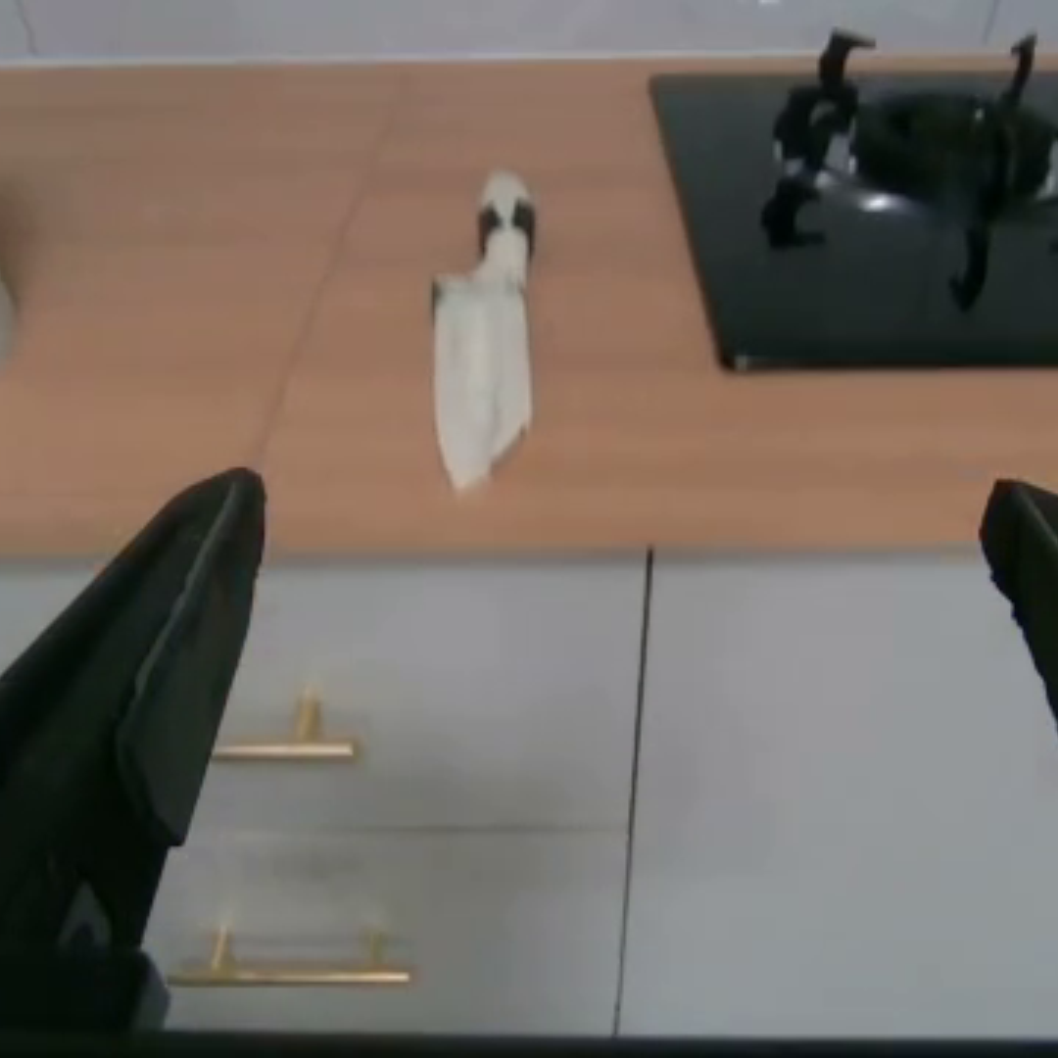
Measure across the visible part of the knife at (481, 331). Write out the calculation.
Physical size ≈ 4.1 cm
Endpoints: (432, 331), (526, 332)
Apparent size = √((526 - 432)² + (332 - 331)²) = 94 px
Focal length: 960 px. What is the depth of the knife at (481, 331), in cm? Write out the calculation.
Depth = focal length · physical size / apparent size = 960 · 4.1 / 94 = 41.9 cm
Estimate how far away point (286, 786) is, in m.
0.48
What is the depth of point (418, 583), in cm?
36.6
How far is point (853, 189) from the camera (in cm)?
53.6
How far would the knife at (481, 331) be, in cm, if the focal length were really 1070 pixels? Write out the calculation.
Depth = focal length · physical size / apparent size = 1070 · 4.1 / 94 = 46.7 cm
